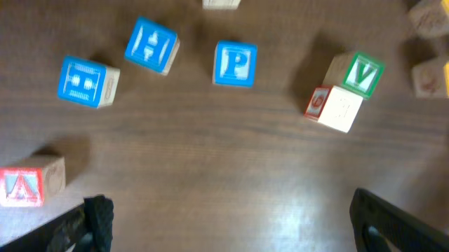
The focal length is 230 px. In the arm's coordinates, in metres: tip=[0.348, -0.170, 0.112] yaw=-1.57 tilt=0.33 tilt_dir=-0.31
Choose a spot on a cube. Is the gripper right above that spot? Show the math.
Cube: pixel (153, 45)
Going straight down, the gripper lands at: (210, 144)
Offset right in the image: about -0.043 m
Offset up in the image: about 0.081 m
Image right, in the arm's axes = (cos(yaw), sin(yaw)) = (cos(-1.57), sin(-1.57)) = (0.001, -1.000)
Image up, in the arm's axes = (-sin(yaw), cos(yaw)) = (1.000, 0.001)
Move = offset right * image right + offset up * image up = -0.043 * (0.001, -1.000) + 0.081 * (1.000, 0.001) = (0.081, 0.043) m
New position = tip + move = (0.348, -0.170) + (0.081, 0.043) = (0.429, -0.127) m
Distance to move = sqrt(0.081^2 + 0.043^2) = 0.092 m
Lined up (within 0.02 m)? 0.092 >= 0.02, so no
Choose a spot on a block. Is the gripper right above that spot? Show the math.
Block: pixel (33, 177)
Going straight down, the gripper lands at: (210, 144)
Offset right in the image: about -0.136 m
Offset up in the image: about -0.018 m
Image right, in the arm's axes = (cos(yaw), sin(yaw)) = (cos(-1.57), sin(-1.57)) = (0.001, -1.000)
Image up, in the arm's axes = (-sin(yaw), cos(yaw)) = (1.000, 0.001)
Move = offset right * image right + offset up * image up = -0.136 * (0.001, -1.000) + (-0.018) * (1.000, 0.001) = (-0.018, 0.136) m
New position = tip + move = (0.348, -0.170) + (-0.018, 0.136) = (0.330, -0.034) m
Distance to move = sqrt((-0.018)^2 + 0.136^2) = 0.137 m
Lined up (within 0.02 m)? 0.137 >= 0.02, so no
